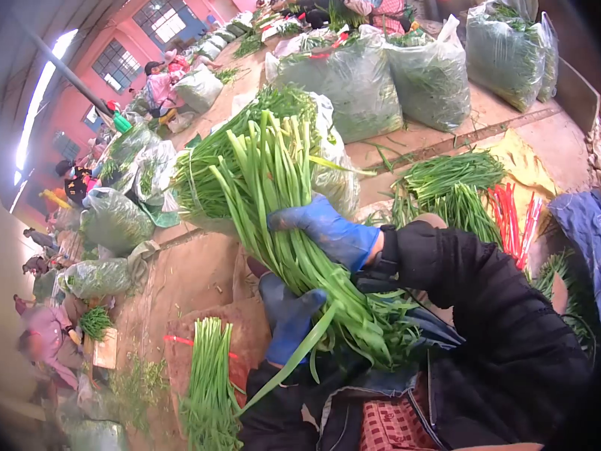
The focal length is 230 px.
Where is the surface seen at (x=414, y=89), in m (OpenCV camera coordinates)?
(0.576, -0.649, 0.882)

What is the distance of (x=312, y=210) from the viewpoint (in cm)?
28.3

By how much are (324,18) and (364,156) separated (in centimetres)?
202.4

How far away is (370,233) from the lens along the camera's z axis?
27.8cm

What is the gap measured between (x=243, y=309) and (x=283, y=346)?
1.146 feet

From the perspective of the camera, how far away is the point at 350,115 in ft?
3.385

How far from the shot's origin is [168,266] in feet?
4.393

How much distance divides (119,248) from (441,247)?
5.946ft

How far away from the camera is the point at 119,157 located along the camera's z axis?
193.6 centimetres

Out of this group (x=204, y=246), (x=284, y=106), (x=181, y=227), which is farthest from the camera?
(x=181, y=227)

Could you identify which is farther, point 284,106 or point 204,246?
point 204,246

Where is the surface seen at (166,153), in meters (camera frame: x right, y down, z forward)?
(-1.193, -0.633, 1.739)

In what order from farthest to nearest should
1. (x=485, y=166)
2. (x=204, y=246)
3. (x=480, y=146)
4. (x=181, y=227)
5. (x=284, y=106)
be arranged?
(x=181, y=227) → (x=204, y=246) → (x=480, y=146) → (x=485, y=166) → (x=284, y=106)

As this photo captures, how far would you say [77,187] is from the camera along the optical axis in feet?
4.897

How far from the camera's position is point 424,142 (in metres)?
1.032

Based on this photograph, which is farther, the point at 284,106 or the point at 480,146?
the point at 480,146

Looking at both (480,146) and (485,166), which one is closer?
(485,166)

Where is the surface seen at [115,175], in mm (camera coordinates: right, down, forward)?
(-2000, -520, 1866)

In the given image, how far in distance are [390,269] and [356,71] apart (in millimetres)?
1035

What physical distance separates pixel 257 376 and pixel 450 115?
4.269 feet

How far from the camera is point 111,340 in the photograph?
1.168 meters

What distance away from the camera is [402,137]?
42.50 inches

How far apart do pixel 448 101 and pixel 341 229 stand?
1074mm
